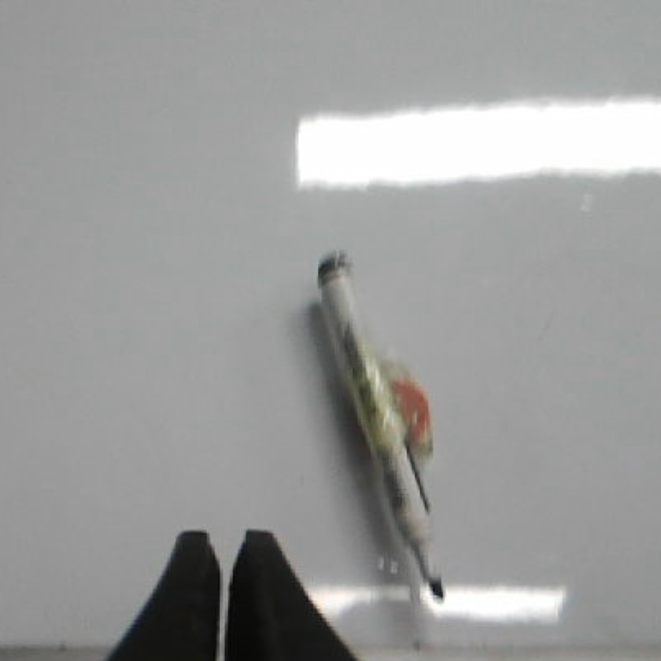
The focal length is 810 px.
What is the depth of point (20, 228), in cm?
37.2
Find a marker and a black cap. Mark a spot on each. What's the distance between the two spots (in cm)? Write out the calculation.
Marker: at (379, 417), depth ≈ 31.6 cm
Black cap: at (335, 261), depth ≈ 34.1 cm
Difference across the image ≈ 6.6 cm
Depth difference = 34.1 − 31.6 = 2.5 cm
Total distance = √(difference across the image² + depth difference²) = √(6.6² + 2.5²) = 7.1 cm
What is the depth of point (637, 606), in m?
0.32
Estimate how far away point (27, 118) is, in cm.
38.9
